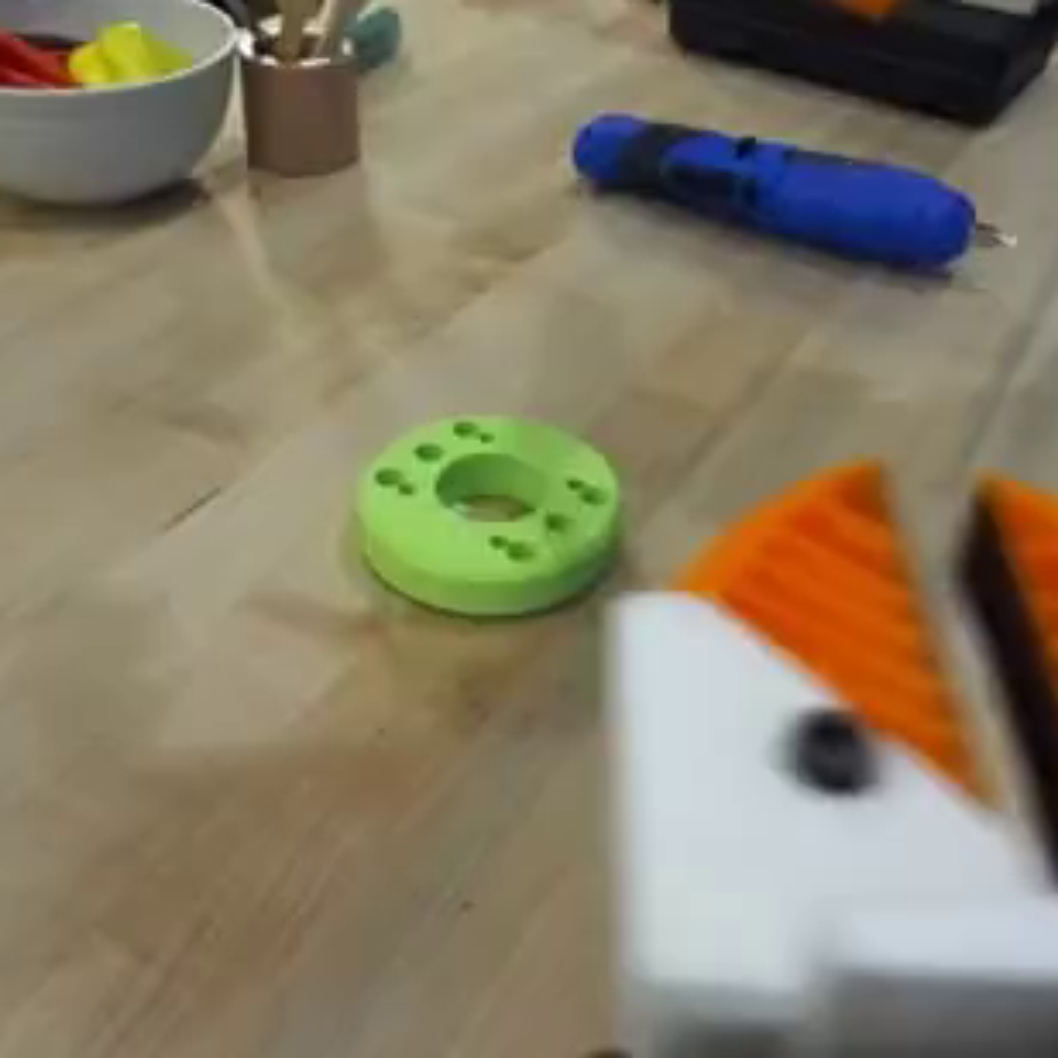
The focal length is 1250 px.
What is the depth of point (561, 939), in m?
0.311
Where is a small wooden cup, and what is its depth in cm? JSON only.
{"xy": [300, 94], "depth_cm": 62.4}
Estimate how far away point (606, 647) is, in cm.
39.4
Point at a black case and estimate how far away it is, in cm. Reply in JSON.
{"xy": [942, 60], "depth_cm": 76.6}
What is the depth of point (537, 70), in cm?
80.4
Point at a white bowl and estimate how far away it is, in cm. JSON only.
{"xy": [77, 145], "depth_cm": 55.2}
